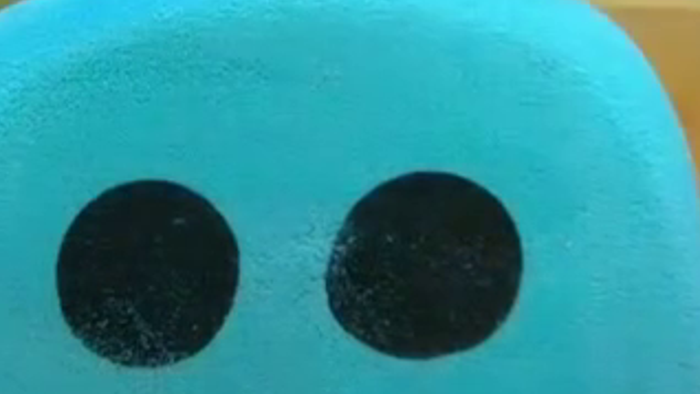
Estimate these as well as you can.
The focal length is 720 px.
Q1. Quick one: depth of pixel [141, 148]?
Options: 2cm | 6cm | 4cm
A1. 6cm

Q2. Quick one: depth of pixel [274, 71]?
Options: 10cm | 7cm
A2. 7cm

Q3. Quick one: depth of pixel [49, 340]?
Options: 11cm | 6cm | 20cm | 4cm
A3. 6cm

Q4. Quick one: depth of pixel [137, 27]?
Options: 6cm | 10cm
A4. 6cm

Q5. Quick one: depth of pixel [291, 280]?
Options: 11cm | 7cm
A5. 7cm

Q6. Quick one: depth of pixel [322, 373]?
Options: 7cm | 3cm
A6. 7cm

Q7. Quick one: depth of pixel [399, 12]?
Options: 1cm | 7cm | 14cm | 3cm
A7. 7cm

